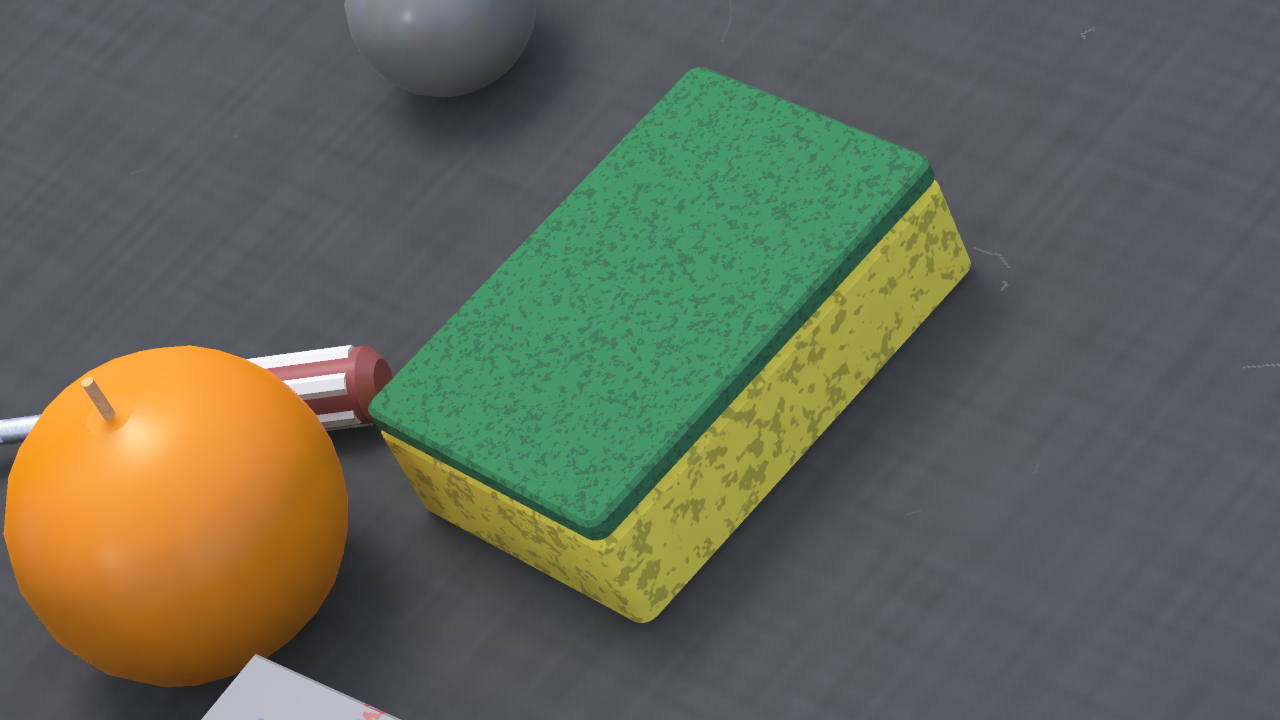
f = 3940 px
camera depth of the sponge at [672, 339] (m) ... 0.766
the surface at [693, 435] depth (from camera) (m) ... 0.752
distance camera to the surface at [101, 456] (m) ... 0.757
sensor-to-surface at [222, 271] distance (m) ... 0.877
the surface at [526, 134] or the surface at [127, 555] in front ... surface at [127, 555]
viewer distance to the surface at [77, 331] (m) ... 0.881
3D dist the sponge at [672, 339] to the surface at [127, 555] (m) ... 0.113
